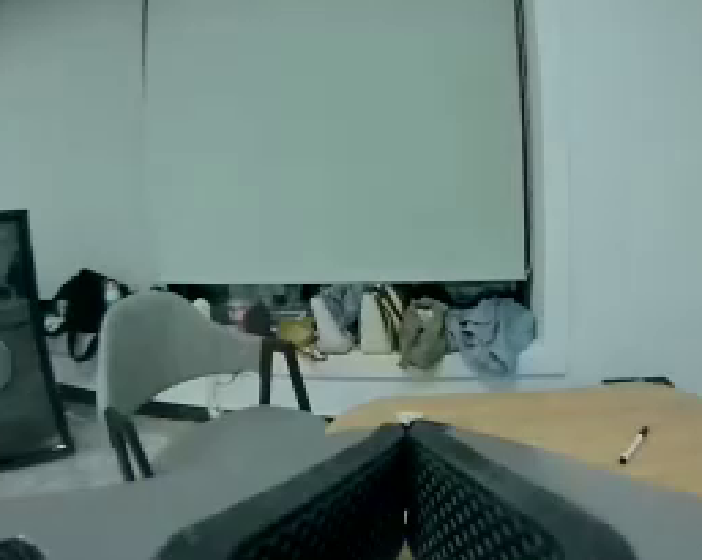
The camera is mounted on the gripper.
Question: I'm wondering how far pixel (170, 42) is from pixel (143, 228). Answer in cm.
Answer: Just about 95 centimetres.

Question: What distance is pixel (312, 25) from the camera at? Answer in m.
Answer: It's about 1.67 metres away.

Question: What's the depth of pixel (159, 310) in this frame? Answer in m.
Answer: The camera is 1.17 metres from pixel (159, 310).

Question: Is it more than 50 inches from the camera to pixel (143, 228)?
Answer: Yes

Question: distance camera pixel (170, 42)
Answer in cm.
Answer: About 183 centimetres from the camera.

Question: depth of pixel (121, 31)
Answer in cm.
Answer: About 189 centimetres from the camera.

